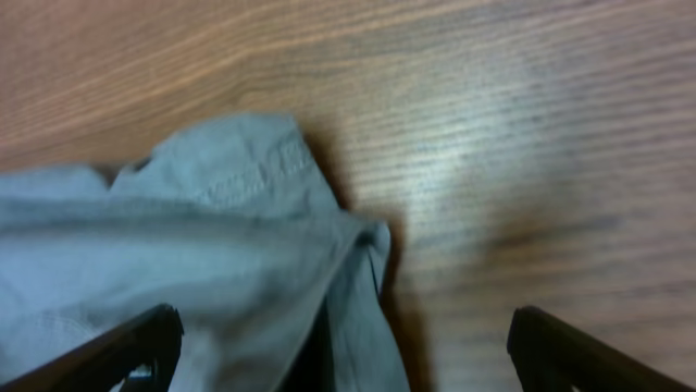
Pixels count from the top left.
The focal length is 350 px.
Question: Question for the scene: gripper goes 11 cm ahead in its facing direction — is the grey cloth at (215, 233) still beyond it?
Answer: no

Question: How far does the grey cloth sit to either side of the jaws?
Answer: The side-to-side move that centers the gripper on the grey cloth is 6.0 cm left.

